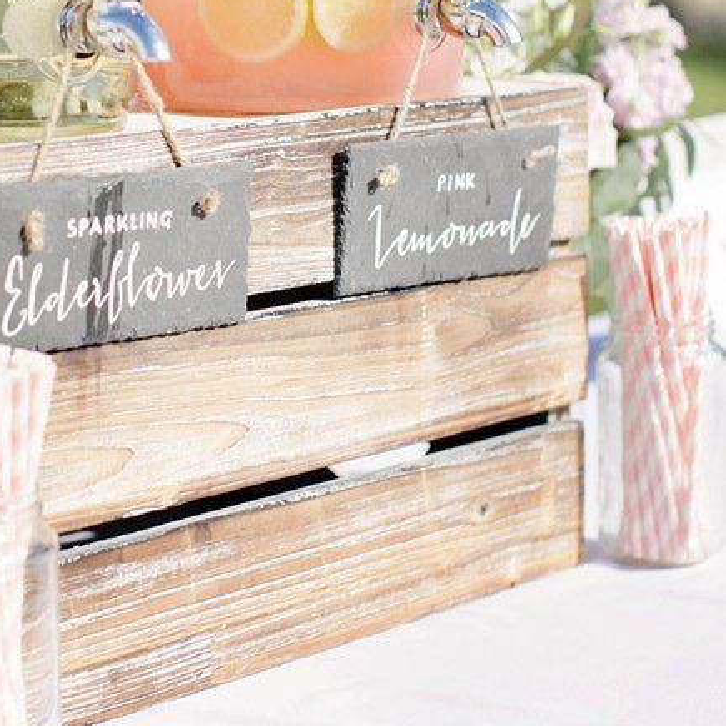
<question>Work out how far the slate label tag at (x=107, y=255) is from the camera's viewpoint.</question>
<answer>1384 mm or so.</answer>
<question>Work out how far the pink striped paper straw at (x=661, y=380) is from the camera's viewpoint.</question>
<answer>1637 mm or so.</answer>
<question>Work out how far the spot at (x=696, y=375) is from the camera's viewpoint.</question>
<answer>1641 mm or so.</answer>
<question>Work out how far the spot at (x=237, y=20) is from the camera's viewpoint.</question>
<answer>1528 mm or so.</answer>
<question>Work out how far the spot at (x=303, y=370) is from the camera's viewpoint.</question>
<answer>1502 mm or so.</answer>
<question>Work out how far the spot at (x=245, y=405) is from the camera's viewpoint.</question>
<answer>1469 mm or so.</answer>
